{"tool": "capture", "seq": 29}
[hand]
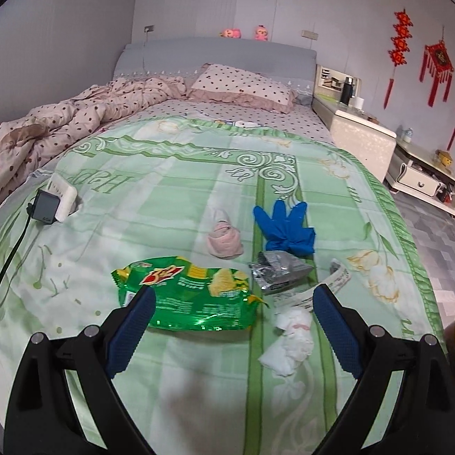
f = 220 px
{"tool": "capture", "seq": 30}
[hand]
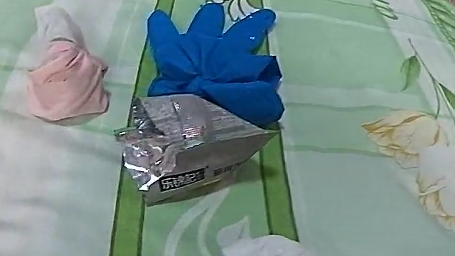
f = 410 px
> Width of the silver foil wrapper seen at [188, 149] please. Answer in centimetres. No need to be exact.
5 cm
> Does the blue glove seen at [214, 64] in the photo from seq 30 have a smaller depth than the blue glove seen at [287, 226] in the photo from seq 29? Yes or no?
yes
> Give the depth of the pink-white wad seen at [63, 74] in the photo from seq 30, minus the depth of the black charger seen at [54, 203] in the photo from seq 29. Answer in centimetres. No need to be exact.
-11 cm
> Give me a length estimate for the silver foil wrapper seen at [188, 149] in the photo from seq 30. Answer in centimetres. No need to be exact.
8 cm
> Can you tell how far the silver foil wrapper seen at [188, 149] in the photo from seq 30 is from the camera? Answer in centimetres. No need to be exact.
21 cm
